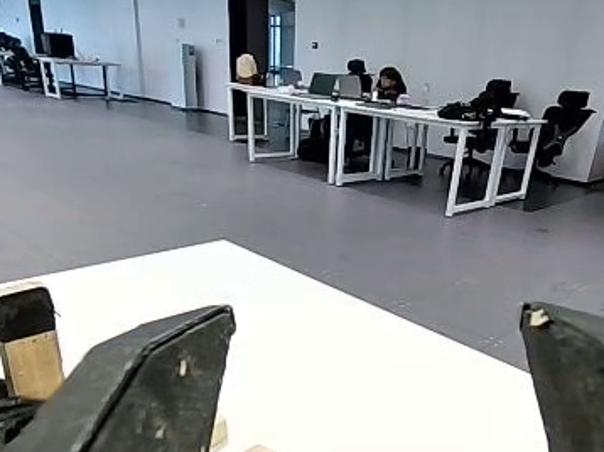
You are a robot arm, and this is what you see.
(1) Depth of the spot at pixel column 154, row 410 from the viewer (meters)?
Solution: 0.073 meters
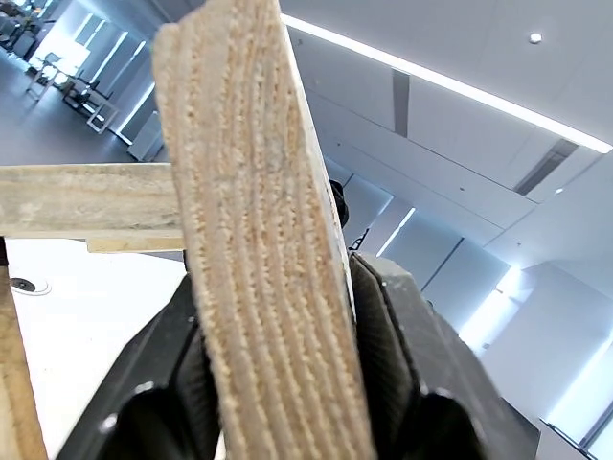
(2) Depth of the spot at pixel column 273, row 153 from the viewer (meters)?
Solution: 0.063 meters
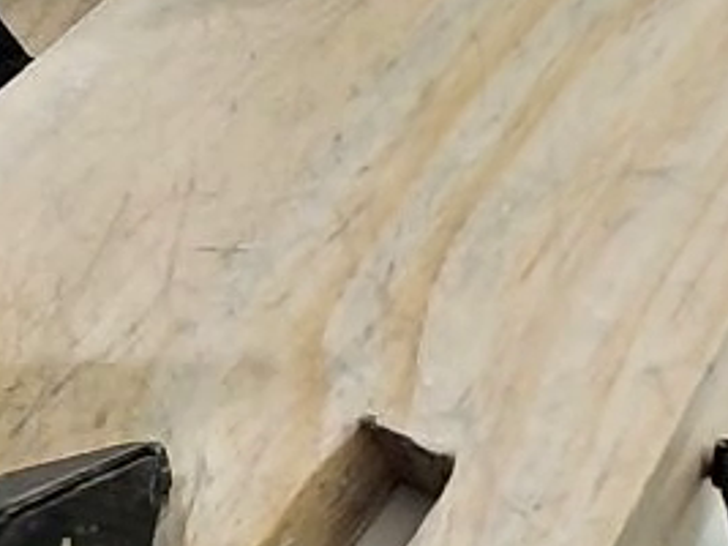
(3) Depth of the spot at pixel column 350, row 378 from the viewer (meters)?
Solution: 0.103 meters
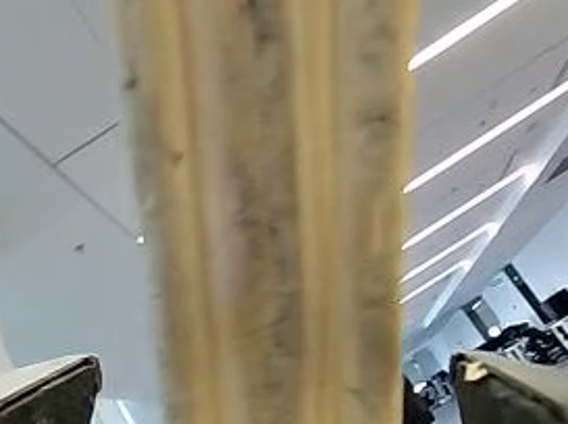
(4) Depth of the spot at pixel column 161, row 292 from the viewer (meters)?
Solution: 0.080 meters
